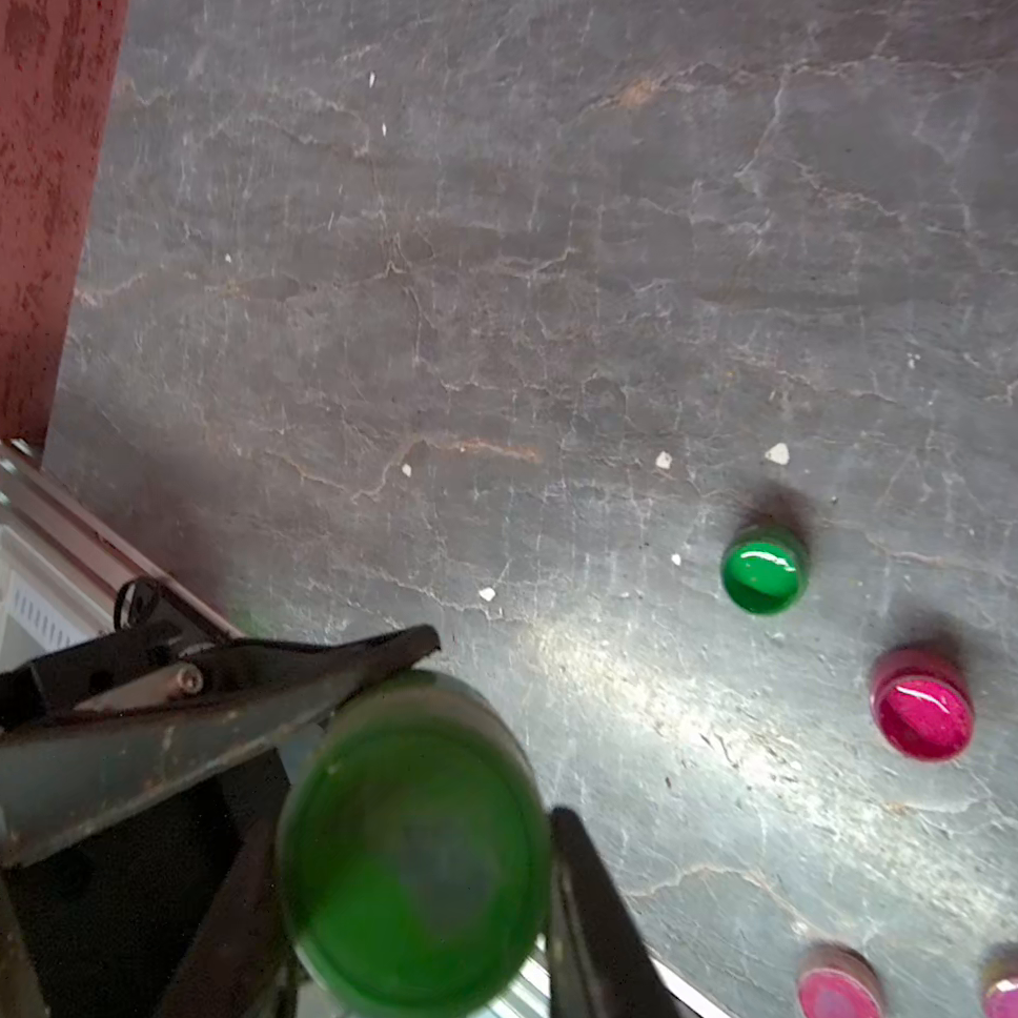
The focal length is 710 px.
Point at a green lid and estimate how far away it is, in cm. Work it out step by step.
Location: (414, 842)
Endpoints: (297, 783), (537, 932)
Size in the image = √((537 - 297)² + (932 - 783)²) = 282 px
Actual size ≈ 3.2 cm
Depth = focal length × actual size / size in the image = 710 × 3.2 / 282 = 8.1 cm
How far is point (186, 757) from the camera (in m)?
0.117
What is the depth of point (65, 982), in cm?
12.2
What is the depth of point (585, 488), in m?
0.355
